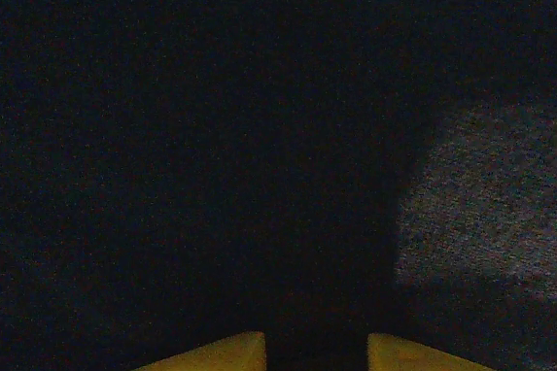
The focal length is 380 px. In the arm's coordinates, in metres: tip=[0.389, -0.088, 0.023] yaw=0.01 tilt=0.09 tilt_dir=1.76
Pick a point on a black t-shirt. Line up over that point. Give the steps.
Black t-shirt: pixel (194, 176)
Spot straight below the gripper: (315, 338)
Gap right in the picture ≈ -0.027 m
Gap up in the picture ≈ 0.043 m
Picture right, in the arm's axes = (cos(yaw), sin(yaw)) = (cos(0.01), sin(0.01)) = (1.000, 0.010)
Picture up, in the arm's axes = (-sin(yaw), cos(yaw)) = (-0.010, 1.000)
Move = gap right * picture right + gap up * picture up = -0.027 * (1.000, 0.010) + 0.043 * (-0.010, 1.000) = (-0.027, 0.043) m
Goal = tip + move = (0.389, -0.088) + (-0.027, 0.043) = (0.362, -0.045) m
Length of the move = sqrt((-0.027)^2 + 0.043^2) = 0.051 m
Already lined up (within 0.02 m)? 0.051 >= 0.02, so no
